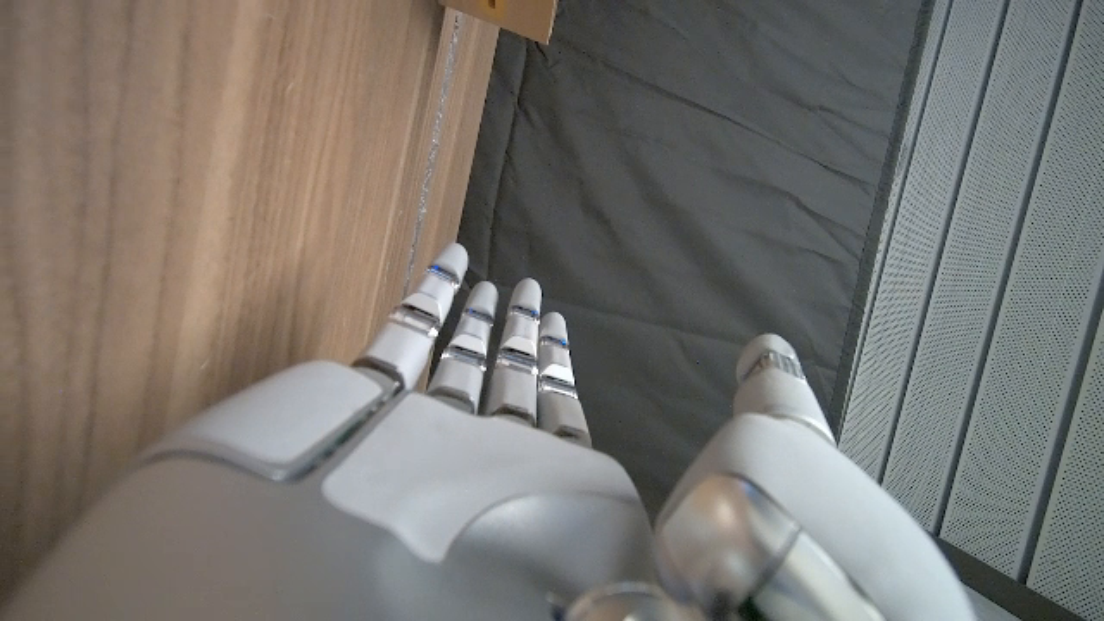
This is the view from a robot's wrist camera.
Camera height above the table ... 98mm
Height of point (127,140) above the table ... 0mm
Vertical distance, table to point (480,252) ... 41mm
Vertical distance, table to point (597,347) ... 276mm
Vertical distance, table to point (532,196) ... 106mm
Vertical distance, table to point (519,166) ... 74mm
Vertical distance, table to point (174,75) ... 0mm
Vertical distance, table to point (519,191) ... 83mm
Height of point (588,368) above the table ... 269mm
